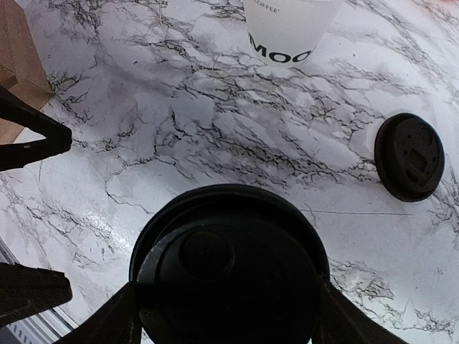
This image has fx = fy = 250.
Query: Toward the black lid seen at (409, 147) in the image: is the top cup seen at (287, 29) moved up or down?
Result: Down
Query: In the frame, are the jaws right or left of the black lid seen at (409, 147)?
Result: Left
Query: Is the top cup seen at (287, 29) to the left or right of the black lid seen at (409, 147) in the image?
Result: Left
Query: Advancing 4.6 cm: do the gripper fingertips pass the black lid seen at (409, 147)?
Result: No
